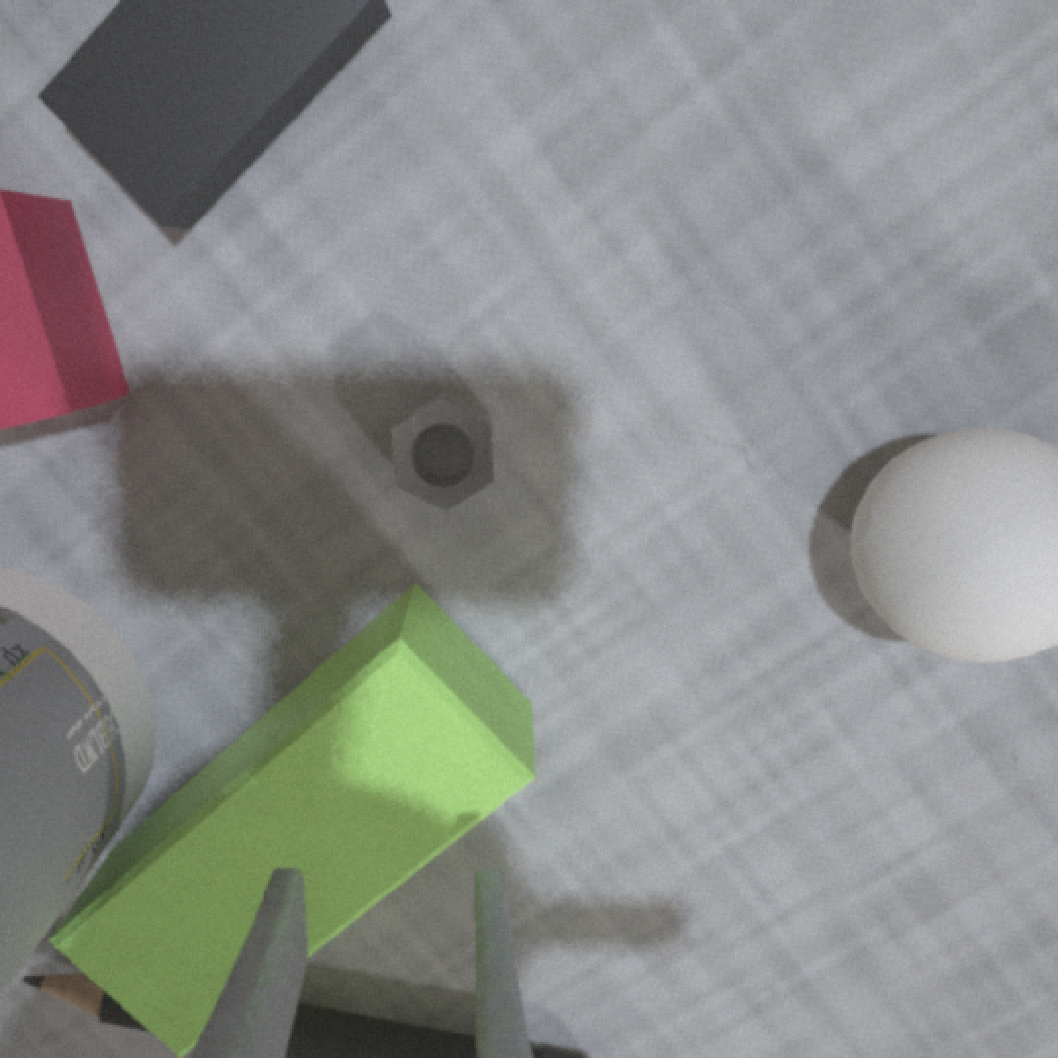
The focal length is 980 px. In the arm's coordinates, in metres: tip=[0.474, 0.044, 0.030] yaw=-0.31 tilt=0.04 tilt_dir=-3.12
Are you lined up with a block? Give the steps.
Block: pixel (310, 804)
Spot straight below the gripper: (408, 816)
Gap right in the picture ≈ -0.015 m
Gap up in the picture ≈ 0.001 m
Picture right, in the arm's axes = (cos(yaw), sin(yaw)) = (cos(-0.31), sin(-0.31)) = (0.952, -0.305)
Picture up, in the arm's axes = (-sin(yaw), cos(yaw)) = (0.305, 0.952)
Move = gap right × picture right + gap up × picture up = -0.015 × (0.952, -0.305) + 0.001 × (0.305, 0.952) = (-0.014, 0.006) m
Target = tip + move = (0.474, 0.044) + (-0.014, 0.006) = (0.460, 0.050) m
Length of the move = √((-0.014)² + 0.006²) = 0.015 m
Lined up (within 0.02 m)? 0.015 < 0.02, so yes
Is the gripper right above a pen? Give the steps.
Pen: pixel (308, 1027)
Spot straight below the gripper: (408, 816)
Gap right in the picture ≈ -0.023 m
Gap up in the picture ≈ -0.059 m
Picture right, in the arm's axes = (cos(yaw), sin(yaw)) = (cos(-0.31), sin(-0.31)) = (0.952, -0.305)
Picture up, in the arm's axes = (-sin(yaw), cos(yaw)) = (0.305, 0.952)
Move = gap right × picture right + gap up × picture up = -0.023 × (0.952, -0.305) + (-0.059) × (0.305, 0.952) = (-0.040, -0.049) m
Target = tip + move = (0.474, 0.044) + (-0.040, -0.049) = (0.434, -0.005) m
Length of the move = √((-0.040)² + (-0.049)²) = 0.063 m
Lined up (within 0.02 m)? 0.063 ≥ 0.02, so no
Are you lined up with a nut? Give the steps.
Nut: pixel (433, 482)
Spot straight below the gripper: (408, 816)
Gap right in the picture ≈ 0.003 m
Gap up in the picture ≈ 0.047 m
Picture right, in the arm's axes = (cos(yaw), sin(yaw)) = (cos(-0.31), sin(-0.31)) = (0.952, -0.305)
Picture up, in the arm's axes = (-sin(yaw), cos(yaw)) = (0.305, 0.952)
Move = gap right × picture right + gap up × picture up = 0.003 × (0.952, -0.305) + 0.047 × (0.305, 0.952) = (0.017, 0.044) m
Target = tip + move = (0.474, 0.044) + (0.017, 0.044) = (0.491, 0.088) m
Length of the move = √(0.017² + 0.044²) = 0.047 m
Lined up (within 0.02 m)? 0.047 ≥ 0.02, so no
